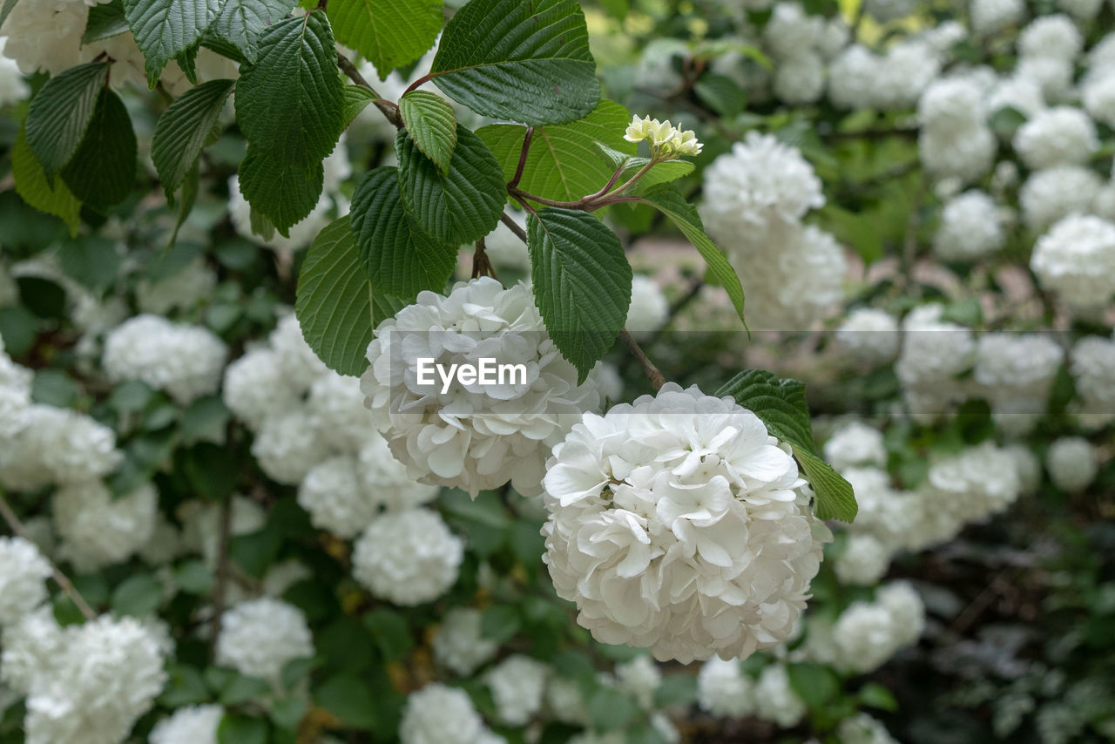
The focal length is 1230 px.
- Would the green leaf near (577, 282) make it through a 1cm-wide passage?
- No.
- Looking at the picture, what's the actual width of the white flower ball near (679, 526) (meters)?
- 0.079m.
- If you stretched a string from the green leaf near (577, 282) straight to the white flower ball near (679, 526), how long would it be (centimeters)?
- 7.8cm.
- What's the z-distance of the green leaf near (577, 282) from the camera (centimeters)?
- 35.7cm.
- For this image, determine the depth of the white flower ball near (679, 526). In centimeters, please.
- 32.5cm.
